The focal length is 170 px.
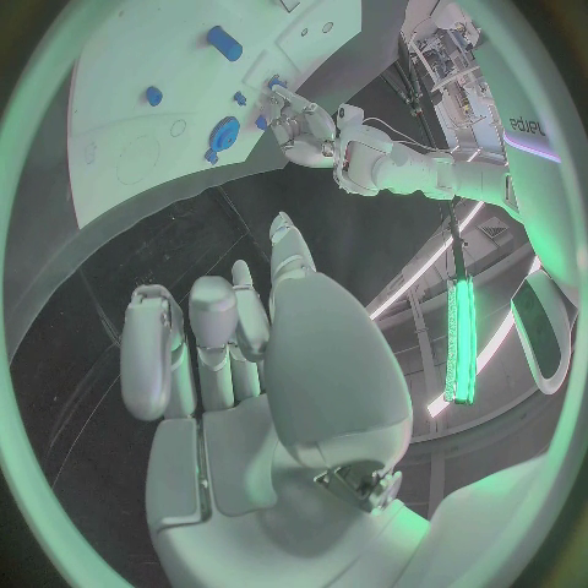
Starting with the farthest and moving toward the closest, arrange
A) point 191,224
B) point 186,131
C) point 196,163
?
point 191,224 > point 196,163 > point 186,131

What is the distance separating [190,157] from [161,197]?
0.081 metres

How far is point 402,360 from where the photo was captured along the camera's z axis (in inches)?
87.77

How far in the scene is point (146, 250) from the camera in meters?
0.570

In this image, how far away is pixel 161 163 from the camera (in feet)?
0.554

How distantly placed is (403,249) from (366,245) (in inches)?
13.91

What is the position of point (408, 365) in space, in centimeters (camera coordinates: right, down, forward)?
(190.5, 93.2, 214.9)

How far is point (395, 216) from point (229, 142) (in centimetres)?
119.9

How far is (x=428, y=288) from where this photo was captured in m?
2.550

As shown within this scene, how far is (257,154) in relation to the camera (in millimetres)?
428

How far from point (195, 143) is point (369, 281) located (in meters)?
1.302

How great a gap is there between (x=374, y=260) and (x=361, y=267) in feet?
0.359

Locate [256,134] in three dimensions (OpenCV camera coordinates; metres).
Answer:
(-0.078, -0.304, 0.322)

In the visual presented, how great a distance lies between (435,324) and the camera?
6.694 ft

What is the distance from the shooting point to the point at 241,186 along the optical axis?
90.0 cm

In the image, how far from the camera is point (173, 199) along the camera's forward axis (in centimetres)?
26.7

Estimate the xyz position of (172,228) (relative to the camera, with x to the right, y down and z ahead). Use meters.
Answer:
(-0.564, -0.249, 0.654)

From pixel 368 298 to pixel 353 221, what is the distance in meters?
0.541

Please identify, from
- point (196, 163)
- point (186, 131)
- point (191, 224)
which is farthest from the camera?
point (191, 224)

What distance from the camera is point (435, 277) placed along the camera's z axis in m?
2.468

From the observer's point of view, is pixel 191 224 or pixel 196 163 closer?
pixel 196 163

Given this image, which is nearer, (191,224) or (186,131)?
(186,131)
